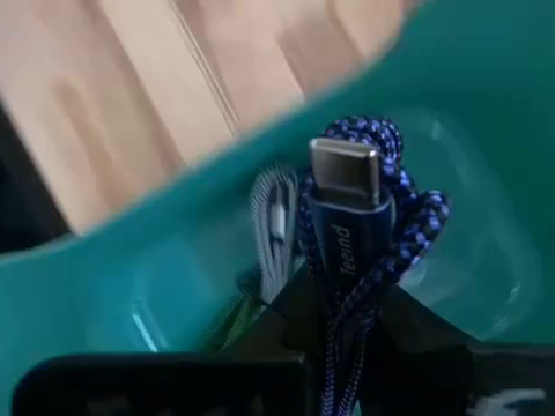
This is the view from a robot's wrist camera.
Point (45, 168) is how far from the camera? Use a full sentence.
Point (45, 168) lies at roughly 27.4 cm from the camera.
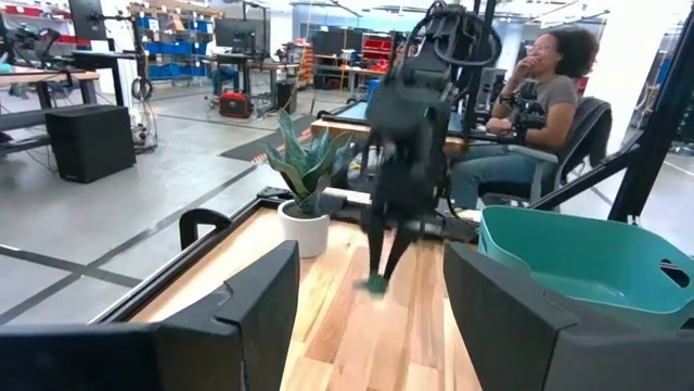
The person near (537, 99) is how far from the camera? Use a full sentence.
The person near (537, 99) lies at roughly 158.9 cm from the camera.
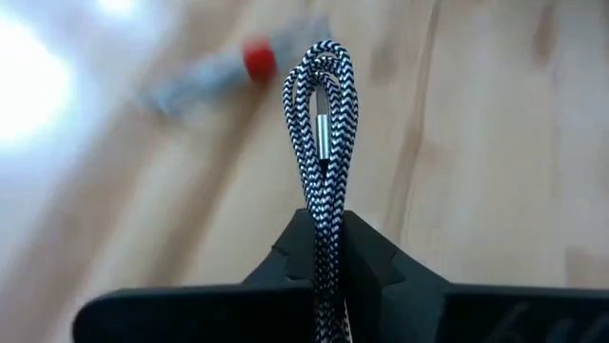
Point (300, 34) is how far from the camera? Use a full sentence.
Point (300, 34) lies at roughly 23.7 cm from the camera.
